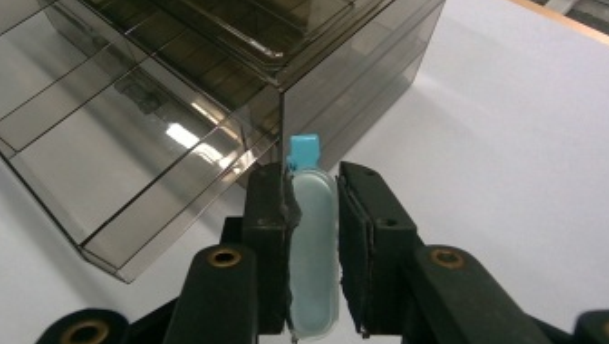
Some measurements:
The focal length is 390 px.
viewer distance to the small blue-capped vial at <312, 239>: 9.9 cm.
depth reading for point <439, 258>: 7.4 cm.
point <48, 113> observed depth: 24.9 cm.
point <341, 143> depth: 22.0 cm.
